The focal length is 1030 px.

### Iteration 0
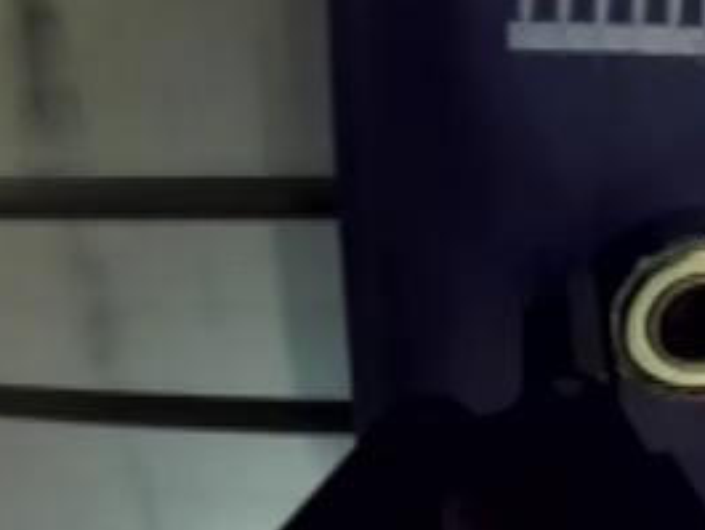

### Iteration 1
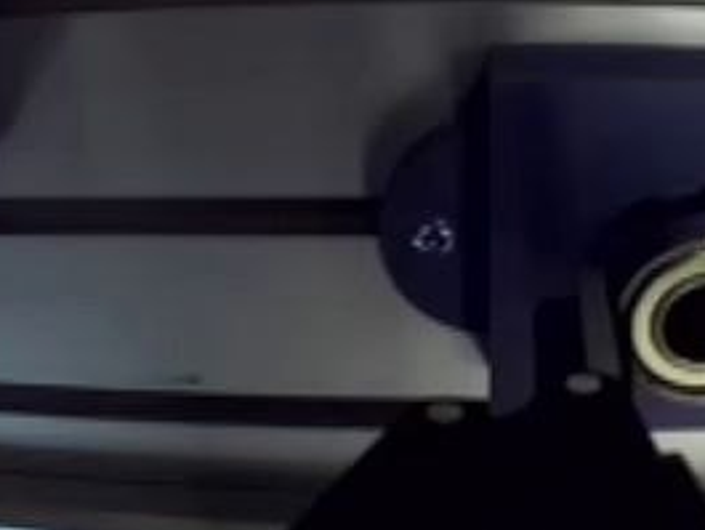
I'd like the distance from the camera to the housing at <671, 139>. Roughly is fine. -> Somewhere near 17 cm.
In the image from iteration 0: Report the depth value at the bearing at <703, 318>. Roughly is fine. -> 17 cm.
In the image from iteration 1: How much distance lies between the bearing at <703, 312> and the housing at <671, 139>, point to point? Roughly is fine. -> My estimate is 3 cm.
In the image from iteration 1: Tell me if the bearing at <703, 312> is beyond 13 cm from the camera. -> Yes.
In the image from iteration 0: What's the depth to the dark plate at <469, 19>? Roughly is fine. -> 16 cm from the camera.
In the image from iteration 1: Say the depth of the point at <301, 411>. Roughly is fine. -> Looks like 24 cm.
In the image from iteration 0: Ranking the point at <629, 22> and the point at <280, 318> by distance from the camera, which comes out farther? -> The point at <280, 318> lies farther out.
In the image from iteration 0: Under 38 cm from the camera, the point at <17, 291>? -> Yes.
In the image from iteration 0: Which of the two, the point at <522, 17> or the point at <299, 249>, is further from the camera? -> the point at <299, 249>
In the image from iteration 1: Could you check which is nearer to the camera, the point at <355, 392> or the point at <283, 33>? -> Closer: the point at <283, 33>
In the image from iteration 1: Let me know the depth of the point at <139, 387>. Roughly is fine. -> Somewhere near 24 cm.
